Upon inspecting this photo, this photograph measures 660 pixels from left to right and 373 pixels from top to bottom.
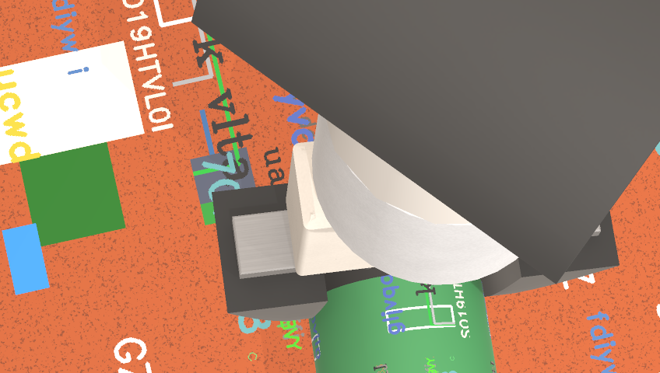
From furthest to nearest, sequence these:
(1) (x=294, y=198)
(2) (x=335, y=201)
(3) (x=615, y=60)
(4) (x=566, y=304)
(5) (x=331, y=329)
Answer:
(4) (x=566, y=304)
(5) (x=331, y=329)
(1) (x=294, y=198)
(2) (x=335, y=201)
(3) (x=615, y=60)

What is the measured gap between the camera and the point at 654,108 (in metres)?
0.52

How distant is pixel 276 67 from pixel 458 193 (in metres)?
0.05

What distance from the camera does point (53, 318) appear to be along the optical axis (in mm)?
1024

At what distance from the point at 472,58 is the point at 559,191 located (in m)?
0.04

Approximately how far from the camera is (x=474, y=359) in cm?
81.2

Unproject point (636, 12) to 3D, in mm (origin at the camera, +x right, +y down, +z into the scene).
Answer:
(65, -37, 523)

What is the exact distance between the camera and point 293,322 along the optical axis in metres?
1.03

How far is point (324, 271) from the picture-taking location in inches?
29.31

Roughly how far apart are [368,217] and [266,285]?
0.356 ft

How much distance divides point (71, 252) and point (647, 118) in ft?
1.77

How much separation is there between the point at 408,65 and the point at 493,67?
0.76 inches

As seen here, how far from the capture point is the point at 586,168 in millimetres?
527

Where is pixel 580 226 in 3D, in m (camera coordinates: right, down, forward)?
(0.054, 0.009, 0.535)

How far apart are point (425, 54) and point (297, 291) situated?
0.766 feet

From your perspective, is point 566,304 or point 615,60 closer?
point 615,60

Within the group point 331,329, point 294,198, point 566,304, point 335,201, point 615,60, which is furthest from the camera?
point 566,304

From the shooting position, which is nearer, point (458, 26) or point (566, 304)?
point (458, 26)

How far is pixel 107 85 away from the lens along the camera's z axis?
41.18 inches

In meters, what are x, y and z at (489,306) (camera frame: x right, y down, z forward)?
(0.067, 0.050, 1.031)

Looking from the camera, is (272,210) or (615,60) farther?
(272,210)

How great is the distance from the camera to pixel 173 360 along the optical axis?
102.2 cm

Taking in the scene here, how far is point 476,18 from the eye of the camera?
20.71 inches
